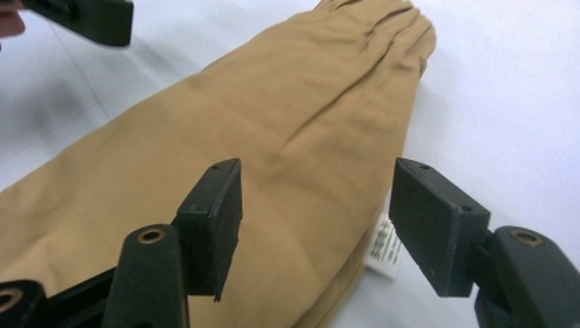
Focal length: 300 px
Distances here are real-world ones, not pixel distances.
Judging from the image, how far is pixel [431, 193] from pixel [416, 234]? 1.4 cm
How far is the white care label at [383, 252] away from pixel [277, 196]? 5.7 cm
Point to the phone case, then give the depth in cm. Not found
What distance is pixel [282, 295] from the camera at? 12.5 cm
